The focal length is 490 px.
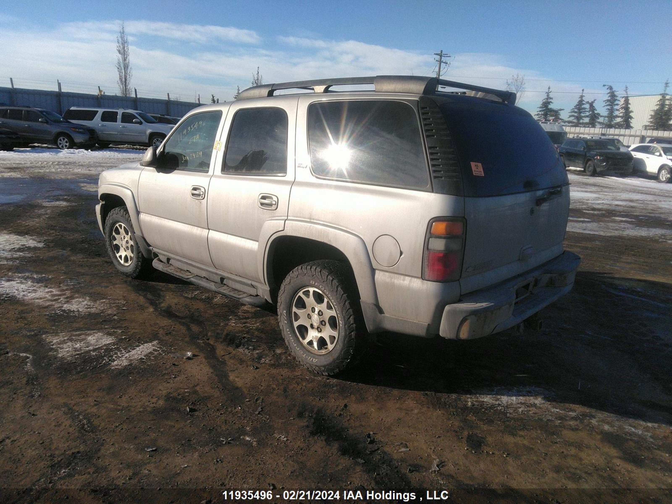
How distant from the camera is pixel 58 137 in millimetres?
20672

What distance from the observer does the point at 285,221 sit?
138 inches

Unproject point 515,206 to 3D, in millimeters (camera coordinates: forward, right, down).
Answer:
(3195, 1173, -298)

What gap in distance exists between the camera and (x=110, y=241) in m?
5.55

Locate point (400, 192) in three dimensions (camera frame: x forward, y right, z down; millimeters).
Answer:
(2969, 391, -361)

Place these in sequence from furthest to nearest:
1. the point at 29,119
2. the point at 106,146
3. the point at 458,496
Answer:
the point at 106,146
the point at 29,119
the point at 458,496

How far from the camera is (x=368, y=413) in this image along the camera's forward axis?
10.1ft

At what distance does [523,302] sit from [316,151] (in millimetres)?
1800

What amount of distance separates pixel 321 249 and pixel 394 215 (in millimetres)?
846

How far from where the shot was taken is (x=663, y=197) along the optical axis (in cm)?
1592

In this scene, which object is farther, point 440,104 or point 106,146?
point 106,146

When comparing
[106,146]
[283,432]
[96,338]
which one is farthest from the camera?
[106,146]

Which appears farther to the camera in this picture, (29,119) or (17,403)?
(29,119)

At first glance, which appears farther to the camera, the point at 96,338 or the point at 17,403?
the point at 96,338

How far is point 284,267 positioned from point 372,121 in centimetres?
138

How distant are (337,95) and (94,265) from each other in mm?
4045

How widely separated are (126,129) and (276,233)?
21689 millimetres

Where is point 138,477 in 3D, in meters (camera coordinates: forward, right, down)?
(2.44, -0.98, 1.12)

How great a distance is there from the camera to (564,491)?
7.99 ft

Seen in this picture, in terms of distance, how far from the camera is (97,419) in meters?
2.89

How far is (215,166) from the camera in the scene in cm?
420

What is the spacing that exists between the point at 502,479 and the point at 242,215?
2.54 meters

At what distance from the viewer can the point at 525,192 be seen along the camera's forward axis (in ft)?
10.8
